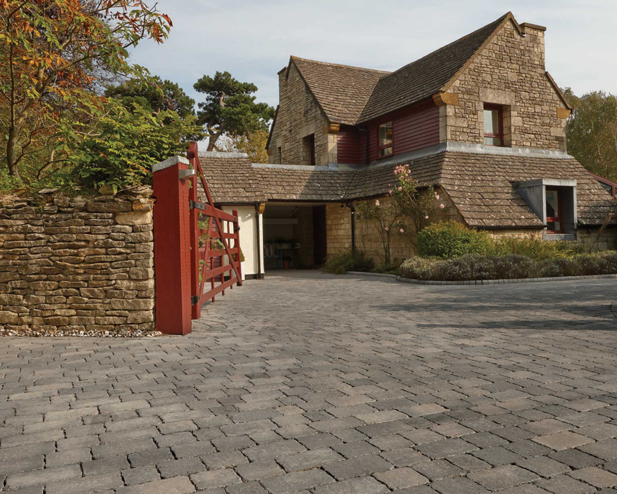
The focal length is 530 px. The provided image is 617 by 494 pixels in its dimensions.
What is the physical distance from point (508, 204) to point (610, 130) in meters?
26.2

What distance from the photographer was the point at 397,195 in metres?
17.3

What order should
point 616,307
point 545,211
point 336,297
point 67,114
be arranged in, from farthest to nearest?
point 545,211, point 67,114, point 336,297, point 616,307

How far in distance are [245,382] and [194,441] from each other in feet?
4.39

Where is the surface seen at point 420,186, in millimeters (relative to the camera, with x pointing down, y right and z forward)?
(-1929, 3559, 16859)

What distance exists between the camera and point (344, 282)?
15023 millimetres

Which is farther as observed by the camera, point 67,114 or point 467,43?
point 467,43

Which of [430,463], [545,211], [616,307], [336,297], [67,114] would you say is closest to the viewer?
[430,463]

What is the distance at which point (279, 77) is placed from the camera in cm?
2622

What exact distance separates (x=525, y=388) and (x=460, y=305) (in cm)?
524

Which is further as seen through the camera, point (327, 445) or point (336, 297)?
point (336, 297)

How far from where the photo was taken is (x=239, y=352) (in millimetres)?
5824

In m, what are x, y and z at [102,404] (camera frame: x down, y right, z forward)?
(1.21, -1.58, 4.07)

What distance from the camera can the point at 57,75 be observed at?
9.98m

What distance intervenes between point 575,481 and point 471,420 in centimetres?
93

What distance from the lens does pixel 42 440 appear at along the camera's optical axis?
335cm

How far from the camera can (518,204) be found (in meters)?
17.0

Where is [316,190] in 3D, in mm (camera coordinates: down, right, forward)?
(-2201, 328, 20484)

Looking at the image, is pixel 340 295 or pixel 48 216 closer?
pixel 48 216

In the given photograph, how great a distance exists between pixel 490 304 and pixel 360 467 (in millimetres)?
7168

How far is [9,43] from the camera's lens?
8.52 metres

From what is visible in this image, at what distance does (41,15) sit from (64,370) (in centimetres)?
688

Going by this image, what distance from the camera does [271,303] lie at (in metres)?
10.5
